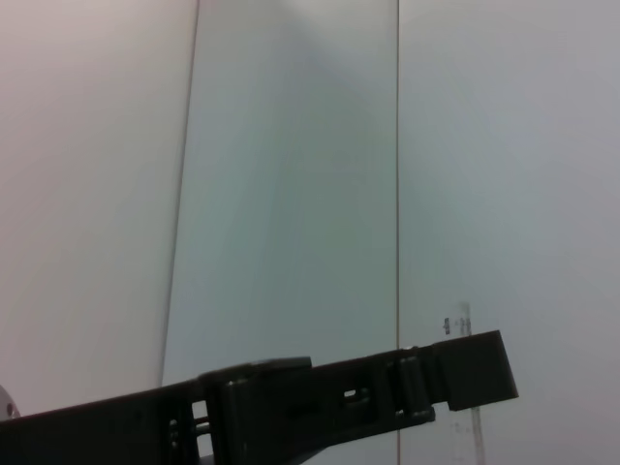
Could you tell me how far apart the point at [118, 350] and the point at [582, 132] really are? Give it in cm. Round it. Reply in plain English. Straight-line distance, the point at [118, 350] to the point at [582, 132]: 62 cm.
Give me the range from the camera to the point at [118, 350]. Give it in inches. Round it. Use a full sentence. The distance from the camera to the point at [118, 350] is 31 in.
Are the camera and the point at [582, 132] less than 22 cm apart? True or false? False.
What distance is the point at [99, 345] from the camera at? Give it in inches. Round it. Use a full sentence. Seen from the camera, the point at [99, 345] lies at a depth of 31 in.
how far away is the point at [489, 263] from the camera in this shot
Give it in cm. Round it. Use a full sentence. From where the picture was taken, the point at [489, 263] is about 51 cm away.
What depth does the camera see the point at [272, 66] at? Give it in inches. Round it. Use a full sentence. The estimated depth of the point at [272, 66] from the camera is 32 in.
